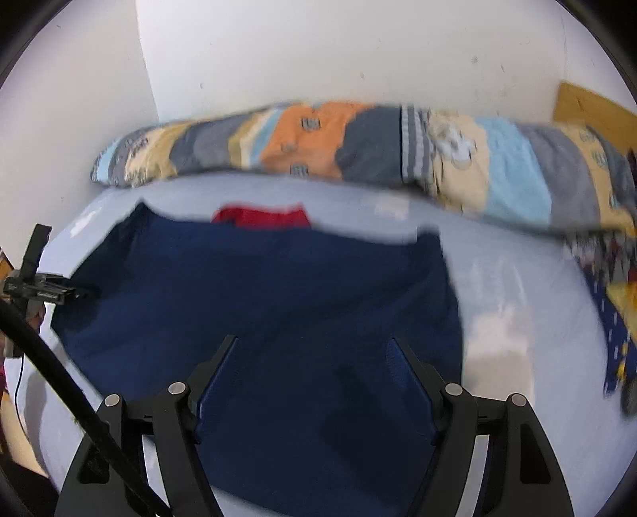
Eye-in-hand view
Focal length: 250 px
Operator: The long patchwork pillow near (358, 143): less than 160 mm from camera?
Robot: no
Operator: What's the camera depth reading for the spot at (405, 418)?
Robot: 152 mm
Operator: Which one is closer to the lens, the spot at (338, 288) or the spot at (273, 166), in this image?
Robot: the spot at (338, 288)
Operator: What's the z-distance of the spot at (262, 323) from the camera?
Robot: 221 mm
Operator: Where along the depth axis is the spot at (509, 345), counting from the camera?
Robot: 188 mm
Operator: Which is closer to the camera if you compare the spot at (215, 451) and the spot at (114, 307)?
Robot: the spot at (215, 451)
Operator: Distance of the spot at (273, 166) relative to the long patchwork pillow near (358, 143)?
Robot: 196 mm
